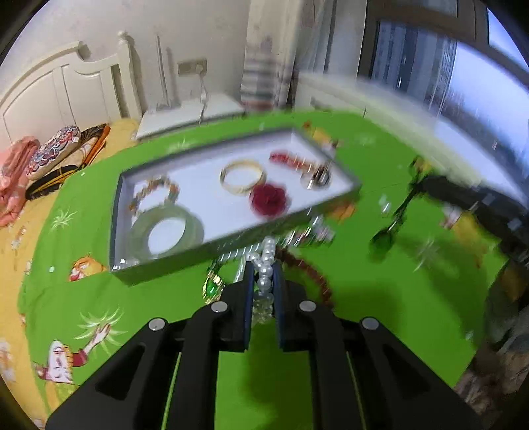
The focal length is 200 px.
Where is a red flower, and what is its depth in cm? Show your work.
Pixel: (268, 199)
Endpoints: (250, 200), (286, 200)
Apparent size = 286 − 250 = 36 px
Physical size ≈ 4.1 cm
Distance = focal length × physical size / apparent size = 200 × 4.1 / 36 = 22.8 cm
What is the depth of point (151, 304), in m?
0.160
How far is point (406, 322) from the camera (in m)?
0.148
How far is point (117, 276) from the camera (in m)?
0.149
